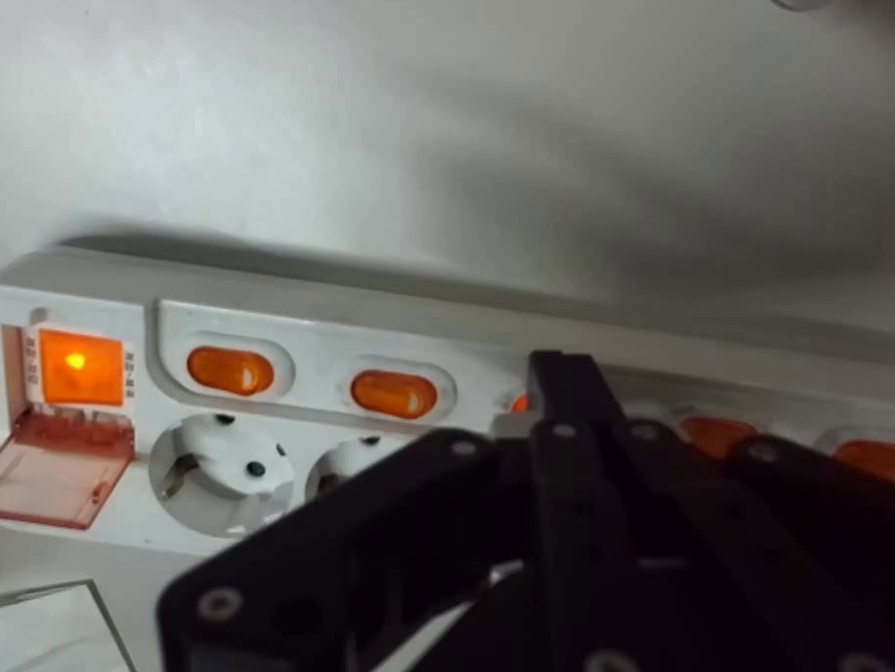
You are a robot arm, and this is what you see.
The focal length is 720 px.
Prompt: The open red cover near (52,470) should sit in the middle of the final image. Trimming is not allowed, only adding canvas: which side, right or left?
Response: Left.

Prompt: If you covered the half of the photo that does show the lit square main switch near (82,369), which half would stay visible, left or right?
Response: Right.

